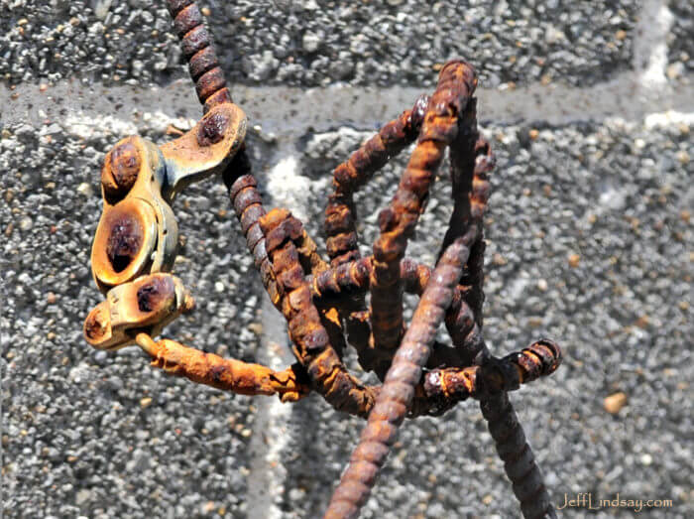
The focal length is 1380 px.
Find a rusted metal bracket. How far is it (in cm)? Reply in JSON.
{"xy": [150, 225], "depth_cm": 47.7}
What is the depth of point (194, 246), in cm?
61.6
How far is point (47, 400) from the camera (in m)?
0.608
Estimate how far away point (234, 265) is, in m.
0.619
